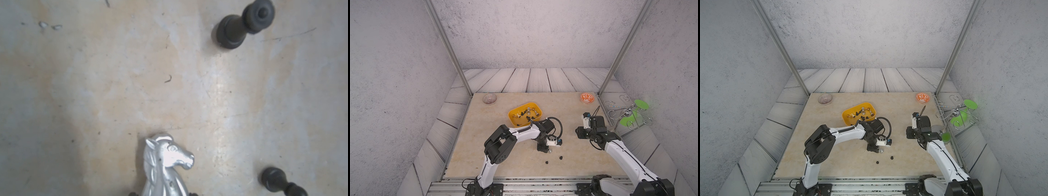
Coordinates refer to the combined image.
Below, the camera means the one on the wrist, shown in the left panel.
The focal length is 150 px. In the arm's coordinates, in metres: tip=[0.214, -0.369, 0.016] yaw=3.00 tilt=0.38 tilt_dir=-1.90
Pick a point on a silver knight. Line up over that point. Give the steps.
Silver knight: at (166, 167)
Where the gripper would land: (158, 194)
Gap right in the image ≈ 0.004 m
Gap up in the image ≈ 0.022 m
Image right, in the arm's axes = (cos(yaw), sin(yaw)) = (cos(3.00), sin(3.00)) = (-0.990, 0.141)
Image up, in the arm's axes = (-sin(yaw), cos(yaw)) = (-0.141, -0.990)
Move = gap right × image right + gap up × image up = 0.004 × (-0.990, 0.141) + 0.022 × (-0.141, -0.990) = (-0.007, -0.021) m
Target = tip + move = (0.214, -0.369) + (-0.007, -0.021) = (0.207, -0.390) m
Length of the move = √((-0.007)² + (-0.021)²) = 0.022 m
Lined up to begin with (within 0.02 m)? 0.022 ≥ 0.02, so no
